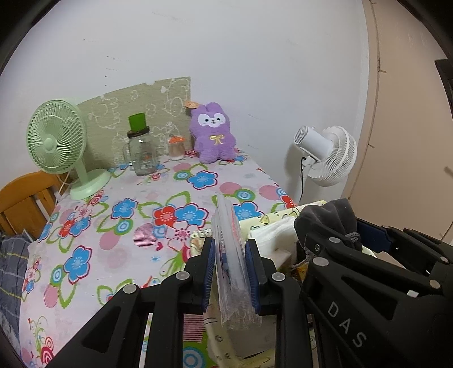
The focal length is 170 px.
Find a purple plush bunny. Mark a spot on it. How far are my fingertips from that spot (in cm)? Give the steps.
Where the fingertips would meet: at (228, 243), depth ≈ 13.1 cm
Purple plush bunny: at (209, 124), depth ≈ 51.9 cm
Ahead = object depth − fingertip depth = 51.9 − 13.1 = 38.8 cm
Right of the fingertips ≈ -5.8 cm
Down from the fingertips ≈ -26.8 cm
Straight-line distance = √(ahead² + right² + down²) = √(38.8² + (-5.8)² + (-26.8)²) = 47.5 cm
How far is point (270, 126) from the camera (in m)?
0.707
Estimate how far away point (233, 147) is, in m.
0.557
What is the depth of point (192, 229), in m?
0.326
